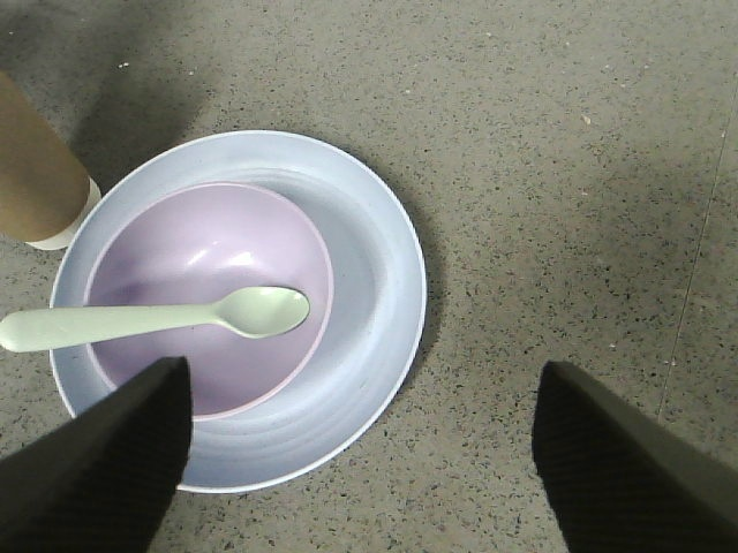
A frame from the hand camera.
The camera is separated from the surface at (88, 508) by 6.8 cm.
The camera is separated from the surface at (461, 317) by 35.0 cm.
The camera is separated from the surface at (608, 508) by 8.3 cm.
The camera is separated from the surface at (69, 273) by 33.8 cm.
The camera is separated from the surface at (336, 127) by 41.8 cm.
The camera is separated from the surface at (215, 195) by 34.0 cm.
